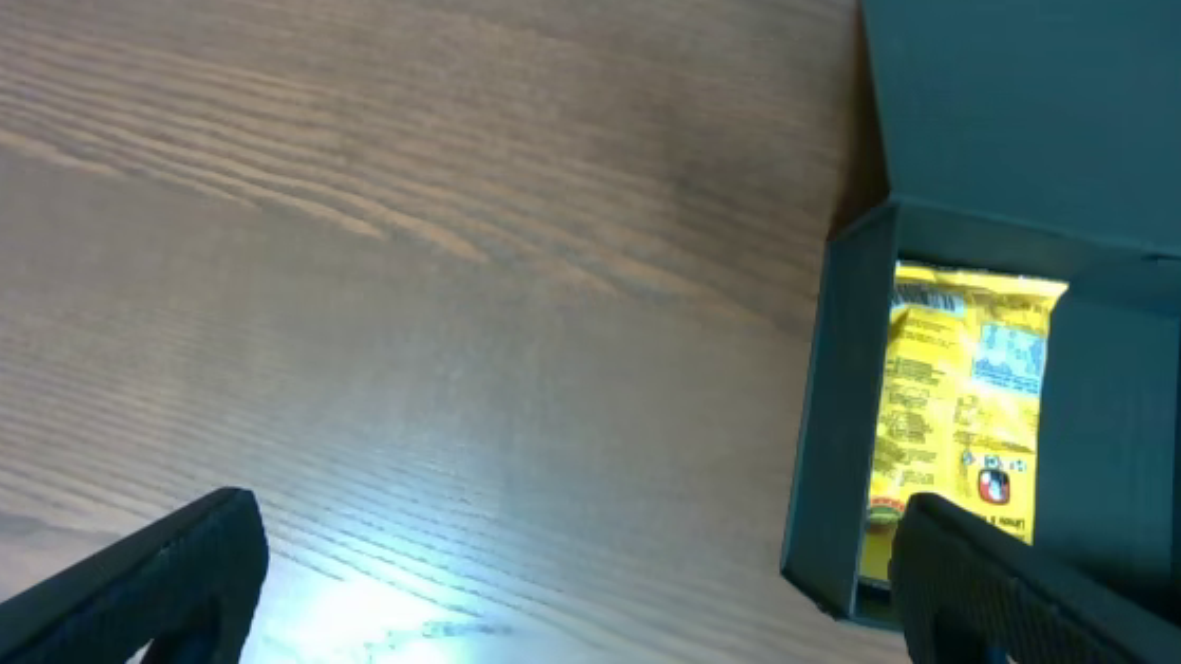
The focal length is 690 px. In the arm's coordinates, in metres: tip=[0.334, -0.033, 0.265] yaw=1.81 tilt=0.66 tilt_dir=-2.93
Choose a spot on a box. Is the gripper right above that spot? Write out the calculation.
Box: at (1061, 132)
Spot straight below the gripper: (559, 453)
Gap right in the image ≈ 0.252 m
Gap up in the image ≈ 0.160 m
Image right, in the arm's axes = (cos(yaw), sin(yaw)) = (cos(1.81), sin(1.81)) = (-0.237, 0.972)
Image up, in the arm's axes = (-sin(yaw), cos(yaw)) = (-0.972, -0.237)
Move = gap right × image right + gap up × image up = 0.252 × (-0.237, 0.972) + 0.160 × (-0.972, -0.237) = (-0.215, 0.207) m
New position = tip + move = (0.334, -0.033) + (-0.215, 0.207) = (0.119, 0.174) m
Length of the move = √((-0.215)² + 0.207²) = 0.298 m
Lined up (within 0.02 m)? 0.298 ≥ 0.02, so no
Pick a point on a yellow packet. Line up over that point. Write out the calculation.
Yellow packet: at (958, 421)
Spot straight below the gripper: (559, 453)
Gap right in the image ≈ 0.193 m
Gap up in the image ≈ 0.017 m
Image right, in the arm's axes = (cos(yaw), sin(yaw)) = (cos(1.81), sin(1.81)) = (-0.237, 0.972)
Image up, in the arm's axes = (-sin(yaw), cos(yaw)) = (-0.972, -0.237)
Move = gap right × image right + gap up × image up = 0.193 × (-0.237, 0.972) + 0.017 × (-0.972, -0.237) = (-0.062, 0.184) m
New position = tip + move = (0.334, -0.033) + (-0.062, 0.184) = (0.272, 0.151) m
Length of the move = √((-0.062)² + 0.184²) = 0.194 m
Already lined up (within 0.02 m)? 0.194 ≥ 0.02, so no
